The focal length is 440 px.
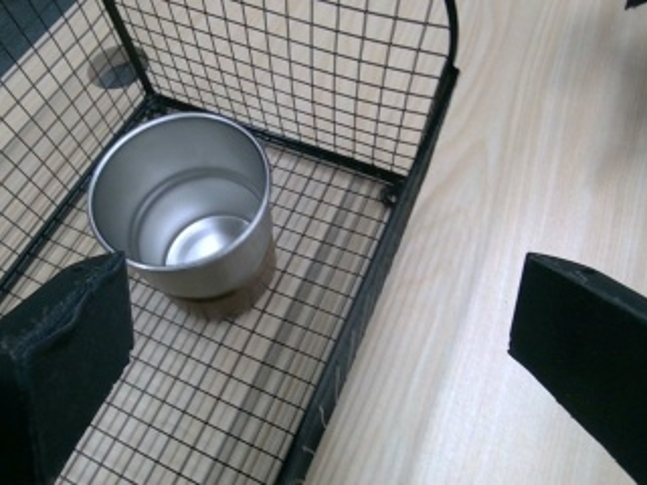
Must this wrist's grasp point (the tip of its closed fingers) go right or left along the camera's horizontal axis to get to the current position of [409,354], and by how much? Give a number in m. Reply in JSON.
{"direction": "right", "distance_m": 0.047}

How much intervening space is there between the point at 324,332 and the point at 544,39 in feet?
0.945

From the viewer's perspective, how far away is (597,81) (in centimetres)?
33.4

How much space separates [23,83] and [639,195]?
1.484 ft

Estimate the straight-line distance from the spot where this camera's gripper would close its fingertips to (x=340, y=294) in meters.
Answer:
0.145

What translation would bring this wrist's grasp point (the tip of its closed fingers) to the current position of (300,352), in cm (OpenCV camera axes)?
(-1.2, 5.3, 12.9)

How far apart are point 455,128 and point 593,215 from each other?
10.2 centimetres

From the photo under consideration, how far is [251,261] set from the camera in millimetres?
194

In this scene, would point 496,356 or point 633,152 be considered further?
point 633,152

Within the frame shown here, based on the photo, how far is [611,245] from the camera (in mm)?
277

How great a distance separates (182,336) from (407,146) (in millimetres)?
192

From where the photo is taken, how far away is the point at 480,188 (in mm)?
293

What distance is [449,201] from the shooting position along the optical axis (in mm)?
289

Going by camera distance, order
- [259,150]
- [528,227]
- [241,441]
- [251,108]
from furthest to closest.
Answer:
[251,108] > [528,227] > [241,441] > [259,150]

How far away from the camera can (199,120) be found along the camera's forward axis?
19.8cm

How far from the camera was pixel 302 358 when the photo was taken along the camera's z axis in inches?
9.49

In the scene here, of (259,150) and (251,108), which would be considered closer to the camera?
(259,150)

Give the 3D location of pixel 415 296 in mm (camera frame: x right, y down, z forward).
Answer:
(52, 31, 260)

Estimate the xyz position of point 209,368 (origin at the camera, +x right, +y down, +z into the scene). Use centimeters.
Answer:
(-6.3, 7.0, 23.7)

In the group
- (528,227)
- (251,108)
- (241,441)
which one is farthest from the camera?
(251,108)

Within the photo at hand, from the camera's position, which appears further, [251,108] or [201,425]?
[251,108]

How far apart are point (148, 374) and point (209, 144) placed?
0.425ft

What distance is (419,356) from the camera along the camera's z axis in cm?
24.5

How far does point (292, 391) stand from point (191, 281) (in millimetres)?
93

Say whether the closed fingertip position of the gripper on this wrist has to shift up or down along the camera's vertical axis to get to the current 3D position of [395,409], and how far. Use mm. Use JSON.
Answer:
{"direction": "down", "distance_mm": 80}

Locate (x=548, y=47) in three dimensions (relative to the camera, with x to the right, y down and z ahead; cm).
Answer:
(17.1, -14.9, 35.0)

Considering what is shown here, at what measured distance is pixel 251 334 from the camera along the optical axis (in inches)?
9.70
